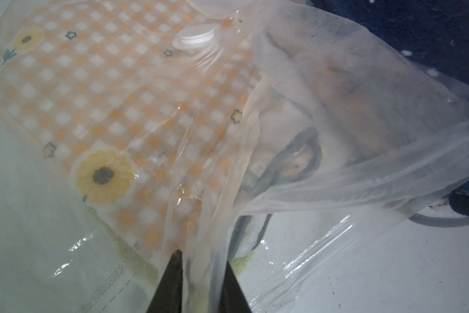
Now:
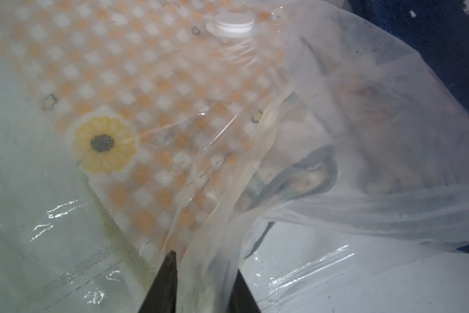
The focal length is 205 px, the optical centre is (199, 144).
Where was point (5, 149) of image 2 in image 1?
[19, 200]
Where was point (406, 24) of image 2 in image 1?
[366, 10]
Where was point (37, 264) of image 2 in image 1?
[61, 298]
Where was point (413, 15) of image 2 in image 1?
[372, 0]
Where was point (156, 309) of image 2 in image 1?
on the gripper
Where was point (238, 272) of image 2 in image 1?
on the gripper
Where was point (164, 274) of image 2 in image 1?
on the gripper
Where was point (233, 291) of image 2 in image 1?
on the gripper
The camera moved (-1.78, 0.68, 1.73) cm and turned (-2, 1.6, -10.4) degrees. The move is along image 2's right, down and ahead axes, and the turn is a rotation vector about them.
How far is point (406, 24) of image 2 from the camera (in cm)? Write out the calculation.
In image 1: (366, 10)
Lens distortion: small, but non-square pixels can throw off triangulation
Depth by eye ≈ 26.1 cm
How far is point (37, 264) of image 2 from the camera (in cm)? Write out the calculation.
In image 1: (61, 298)
Lens distortion: small, but non-square pixels can throw off triangulation
Depth by eye ≈ 17.7 cm
